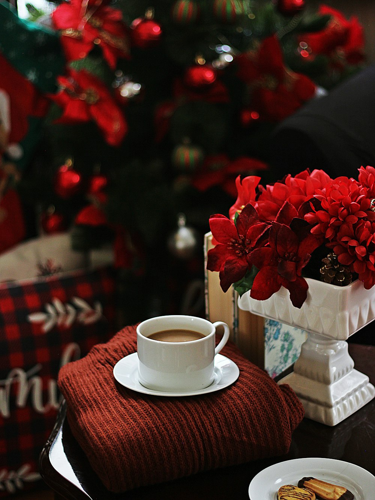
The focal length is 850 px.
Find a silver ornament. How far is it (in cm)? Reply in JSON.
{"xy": [183, 240], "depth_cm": 157.8}
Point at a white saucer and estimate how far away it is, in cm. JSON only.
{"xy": [133, 382], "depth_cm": 101.4}
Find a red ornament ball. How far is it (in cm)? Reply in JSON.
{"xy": [67, 181], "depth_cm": 164.2}
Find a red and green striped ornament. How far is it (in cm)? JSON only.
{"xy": [187, 157], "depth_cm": 153.3}
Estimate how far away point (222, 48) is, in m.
1.621
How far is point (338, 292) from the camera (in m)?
0.979
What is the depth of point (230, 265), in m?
1.002
